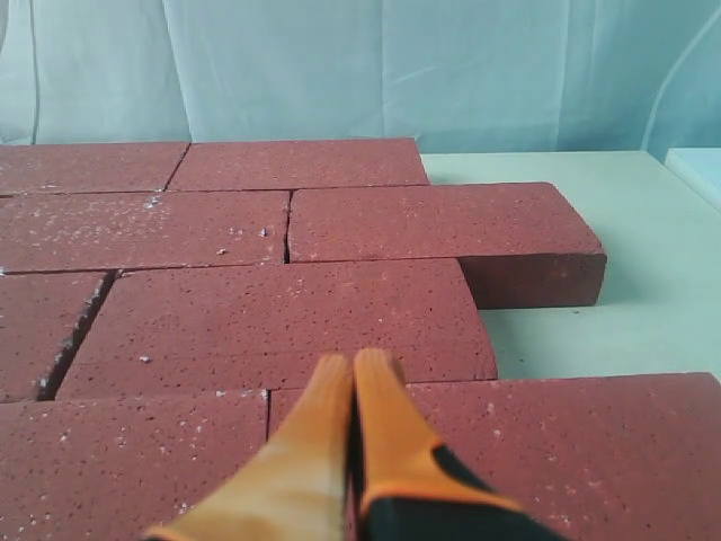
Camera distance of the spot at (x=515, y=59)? 624 millimeters
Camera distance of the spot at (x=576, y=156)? 666 millimeters
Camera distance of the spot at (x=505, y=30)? 608 millimeters
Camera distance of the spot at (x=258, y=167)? 529 millimeters
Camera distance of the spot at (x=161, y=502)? 239 millimeters
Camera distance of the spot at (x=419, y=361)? 309 millimeters
